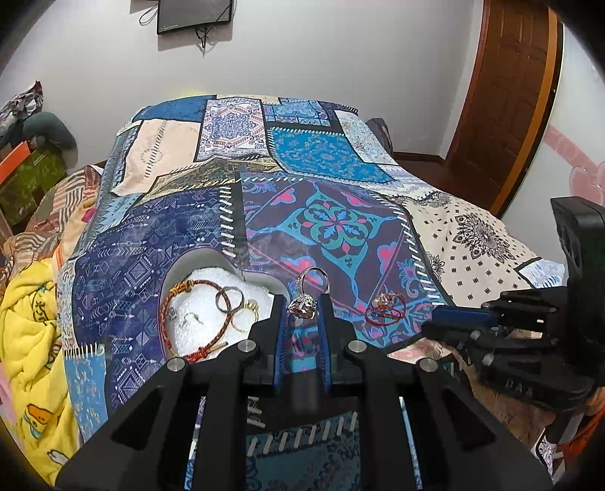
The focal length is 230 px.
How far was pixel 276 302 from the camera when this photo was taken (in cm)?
11.2

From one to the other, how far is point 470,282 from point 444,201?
0.537ft

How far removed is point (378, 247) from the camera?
239 mm

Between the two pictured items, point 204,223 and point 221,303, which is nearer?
point 221,303

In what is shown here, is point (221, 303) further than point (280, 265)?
No

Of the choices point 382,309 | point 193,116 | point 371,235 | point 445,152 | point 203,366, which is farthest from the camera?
point 445,152

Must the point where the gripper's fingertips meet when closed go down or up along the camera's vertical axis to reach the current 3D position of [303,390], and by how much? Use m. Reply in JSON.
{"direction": "down", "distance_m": 0.069}

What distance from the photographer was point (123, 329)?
142 mm

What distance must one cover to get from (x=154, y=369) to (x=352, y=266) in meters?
0.20

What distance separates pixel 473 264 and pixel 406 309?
0.11 metres

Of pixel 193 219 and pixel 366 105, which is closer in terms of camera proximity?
pixel 193 219

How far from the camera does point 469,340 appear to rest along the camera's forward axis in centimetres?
11.6

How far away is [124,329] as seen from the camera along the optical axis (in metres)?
0.14

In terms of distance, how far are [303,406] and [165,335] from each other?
10.6 centimetres

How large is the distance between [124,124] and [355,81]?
1.50m

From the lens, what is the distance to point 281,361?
0.08 metres

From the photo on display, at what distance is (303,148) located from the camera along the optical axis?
1.771ft

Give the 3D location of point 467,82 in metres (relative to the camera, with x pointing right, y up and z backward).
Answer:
(1.420, 1.404, -1.258)

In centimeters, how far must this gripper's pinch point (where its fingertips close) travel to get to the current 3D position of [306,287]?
7.6

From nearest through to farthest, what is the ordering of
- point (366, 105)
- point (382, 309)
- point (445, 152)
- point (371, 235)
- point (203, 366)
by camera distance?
point (203, 366) < point (382, 309) < point (371, 235) < point (366, 105) < point (445, 152)

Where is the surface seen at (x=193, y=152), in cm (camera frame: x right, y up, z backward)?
(-25.2, 20.7, -45.8)

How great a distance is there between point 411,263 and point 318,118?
1.827ft

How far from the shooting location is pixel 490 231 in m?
0.26

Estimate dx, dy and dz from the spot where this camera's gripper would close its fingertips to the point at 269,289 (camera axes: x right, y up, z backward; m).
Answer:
(-0.026, 0.000, -0.043)

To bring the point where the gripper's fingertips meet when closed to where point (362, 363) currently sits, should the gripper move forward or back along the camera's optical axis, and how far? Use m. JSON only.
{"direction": "back", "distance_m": 0.060}

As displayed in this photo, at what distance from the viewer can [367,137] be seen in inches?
25.38

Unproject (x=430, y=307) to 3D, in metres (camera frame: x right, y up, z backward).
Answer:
(0.133, -0.067, -0.213)
